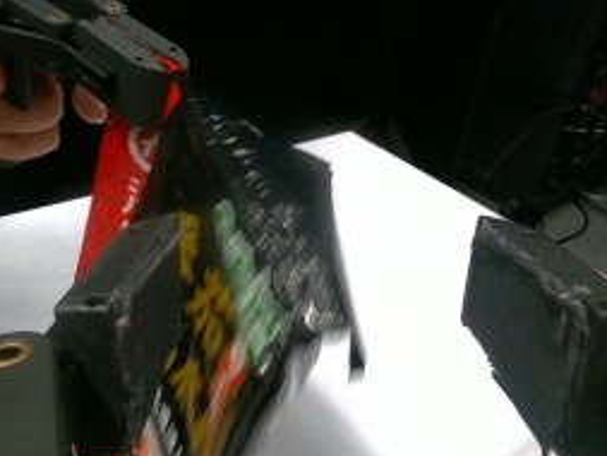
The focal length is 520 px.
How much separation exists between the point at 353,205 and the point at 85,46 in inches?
17.17

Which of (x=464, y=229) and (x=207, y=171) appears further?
(x=464, y=229)

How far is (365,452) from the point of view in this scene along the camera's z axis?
0.33m

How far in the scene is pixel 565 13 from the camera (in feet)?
4.69

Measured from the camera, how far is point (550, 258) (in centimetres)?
8.3

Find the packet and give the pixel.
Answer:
[231,289]

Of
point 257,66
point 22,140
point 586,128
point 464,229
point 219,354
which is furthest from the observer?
point 586,128

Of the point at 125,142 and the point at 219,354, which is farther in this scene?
the point at 125,142

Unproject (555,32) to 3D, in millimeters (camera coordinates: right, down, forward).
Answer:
(686, -534, 1461)

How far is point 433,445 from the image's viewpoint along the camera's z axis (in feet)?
1.12

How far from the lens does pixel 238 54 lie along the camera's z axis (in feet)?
4.55

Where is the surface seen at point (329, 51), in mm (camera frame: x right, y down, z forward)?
(77, -525, 1560)

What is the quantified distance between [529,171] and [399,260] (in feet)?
4.39

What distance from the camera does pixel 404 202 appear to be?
0.59 m

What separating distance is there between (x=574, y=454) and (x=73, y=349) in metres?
0.07

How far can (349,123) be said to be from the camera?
175.6 cm

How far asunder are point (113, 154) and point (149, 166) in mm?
24

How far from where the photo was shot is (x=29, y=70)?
0.629 ft
